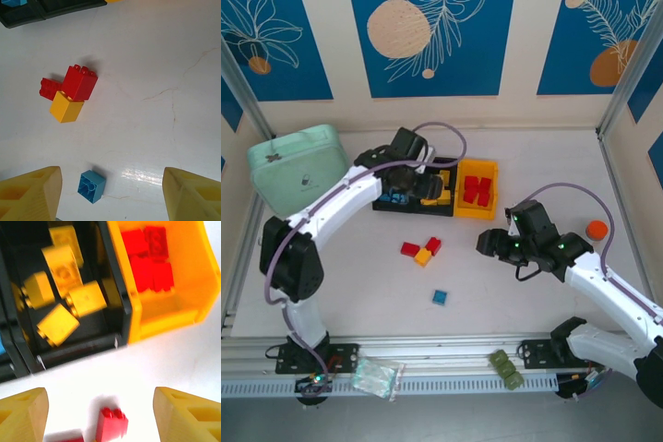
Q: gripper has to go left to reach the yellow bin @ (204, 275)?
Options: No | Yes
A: No
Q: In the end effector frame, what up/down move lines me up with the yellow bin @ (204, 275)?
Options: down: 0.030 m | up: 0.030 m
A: up: 0.030 m
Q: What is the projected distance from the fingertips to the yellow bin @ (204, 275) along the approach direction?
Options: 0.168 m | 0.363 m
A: 0.168 m
